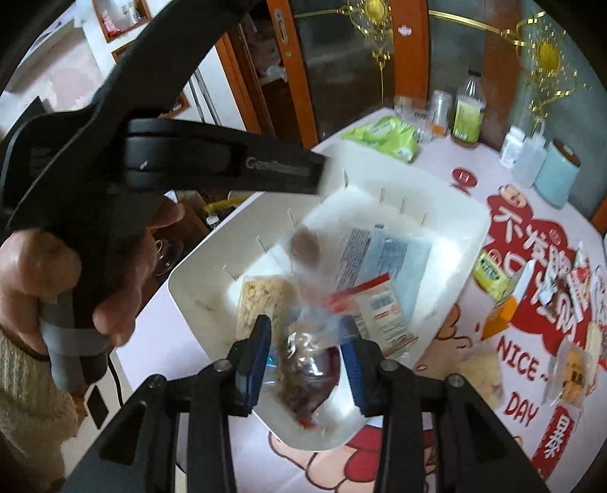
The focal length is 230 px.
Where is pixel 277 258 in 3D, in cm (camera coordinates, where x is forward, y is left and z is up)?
(32.5, 3.8, 0.3)

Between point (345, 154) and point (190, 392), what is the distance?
347 millimetres

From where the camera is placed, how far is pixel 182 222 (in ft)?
3.790

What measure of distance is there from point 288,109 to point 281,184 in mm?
1288

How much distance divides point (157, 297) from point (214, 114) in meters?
1.226

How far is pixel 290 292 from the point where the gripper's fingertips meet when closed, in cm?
13.8

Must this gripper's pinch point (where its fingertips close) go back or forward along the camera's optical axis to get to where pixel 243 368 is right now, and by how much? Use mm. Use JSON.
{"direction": "back", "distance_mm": 49}

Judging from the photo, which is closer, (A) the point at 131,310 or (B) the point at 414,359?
(A) the point at 131,310

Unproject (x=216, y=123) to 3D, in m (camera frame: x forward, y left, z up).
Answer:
(1.134, 0.525, 0.821)

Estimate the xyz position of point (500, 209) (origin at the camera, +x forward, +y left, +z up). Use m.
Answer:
(0.302, -0.356, 0.093)

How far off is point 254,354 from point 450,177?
0.448 m

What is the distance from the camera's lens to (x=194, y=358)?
27.1 centimetres

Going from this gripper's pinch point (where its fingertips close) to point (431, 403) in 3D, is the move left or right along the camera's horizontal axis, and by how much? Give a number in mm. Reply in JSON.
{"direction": "right", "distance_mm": 44}

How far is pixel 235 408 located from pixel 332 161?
339 millimetres

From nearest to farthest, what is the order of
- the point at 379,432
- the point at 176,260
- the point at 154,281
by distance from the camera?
the point at 379,432 < the point at 176,260 < the point at 154,281

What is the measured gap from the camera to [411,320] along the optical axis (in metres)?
0.245

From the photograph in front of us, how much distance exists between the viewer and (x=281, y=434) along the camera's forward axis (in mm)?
145

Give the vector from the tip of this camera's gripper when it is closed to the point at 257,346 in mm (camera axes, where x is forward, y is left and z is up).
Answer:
(-34, 21, -1)

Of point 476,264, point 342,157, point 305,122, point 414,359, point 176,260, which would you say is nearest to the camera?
point 414,359

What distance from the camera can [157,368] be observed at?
26.9 centimetres

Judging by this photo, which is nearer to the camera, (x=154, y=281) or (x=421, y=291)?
(x=421, y=291)

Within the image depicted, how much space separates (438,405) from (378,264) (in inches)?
8.11

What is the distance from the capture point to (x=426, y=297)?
0.843 feet

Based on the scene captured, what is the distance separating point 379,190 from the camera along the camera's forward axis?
33.0 centimetres

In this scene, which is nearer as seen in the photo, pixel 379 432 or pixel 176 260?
pixel 379 432

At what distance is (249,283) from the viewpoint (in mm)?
282

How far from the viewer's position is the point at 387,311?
0.223m
